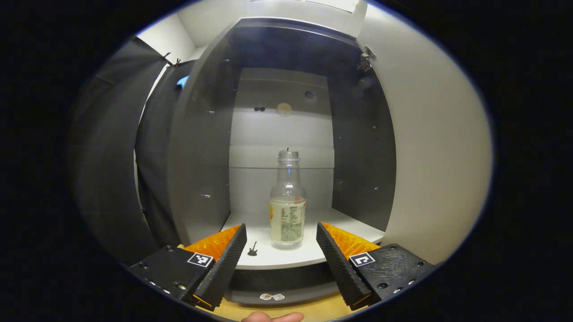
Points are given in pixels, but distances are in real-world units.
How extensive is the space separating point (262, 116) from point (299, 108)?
134 millimetres

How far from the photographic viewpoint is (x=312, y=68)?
0.44 meters

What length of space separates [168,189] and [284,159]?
0.19m

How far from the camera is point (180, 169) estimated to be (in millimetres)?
136

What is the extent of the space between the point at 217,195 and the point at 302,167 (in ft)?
0.91

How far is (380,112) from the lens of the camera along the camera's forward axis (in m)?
0.25

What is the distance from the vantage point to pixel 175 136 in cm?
12.6

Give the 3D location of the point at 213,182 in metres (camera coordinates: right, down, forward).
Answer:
(-0.145, 0.044, 0.263)

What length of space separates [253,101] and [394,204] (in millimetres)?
514

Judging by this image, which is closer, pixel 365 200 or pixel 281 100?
pixel 365 200

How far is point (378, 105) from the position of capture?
255mm

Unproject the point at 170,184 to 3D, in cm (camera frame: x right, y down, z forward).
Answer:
(-12.8, 2.6, 12.1)

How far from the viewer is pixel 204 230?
18.4 centimetres

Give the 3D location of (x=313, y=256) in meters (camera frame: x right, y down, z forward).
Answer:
(0.049, 0.184, 0.198)

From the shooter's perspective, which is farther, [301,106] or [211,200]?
[301,106]

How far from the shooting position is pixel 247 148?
1.399 ft

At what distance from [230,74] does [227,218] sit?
0.46 m

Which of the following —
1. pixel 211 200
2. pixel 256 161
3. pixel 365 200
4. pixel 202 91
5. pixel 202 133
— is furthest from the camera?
pixel 256 161

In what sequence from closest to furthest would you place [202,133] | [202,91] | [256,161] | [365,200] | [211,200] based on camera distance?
[202,91] < [202,133] < [211,200] < [365,200] < [256,161]

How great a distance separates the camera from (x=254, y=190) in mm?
432

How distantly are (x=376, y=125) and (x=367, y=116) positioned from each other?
0.04 meters

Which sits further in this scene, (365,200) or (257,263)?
(365,200)

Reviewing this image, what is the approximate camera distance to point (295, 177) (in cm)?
24.9
